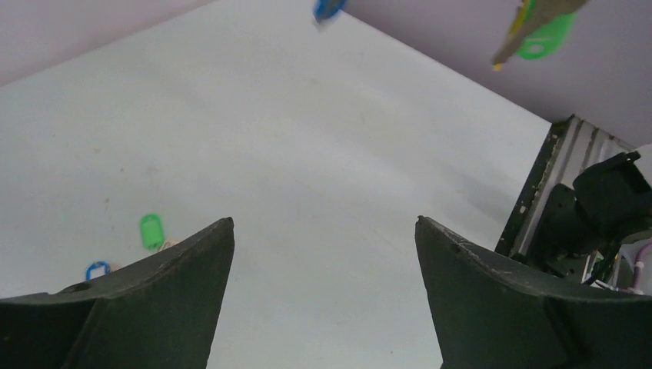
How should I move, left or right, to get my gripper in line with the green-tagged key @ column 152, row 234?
left
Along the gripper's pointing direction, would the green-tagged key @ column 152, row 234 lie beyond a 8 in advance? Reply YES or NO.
NO
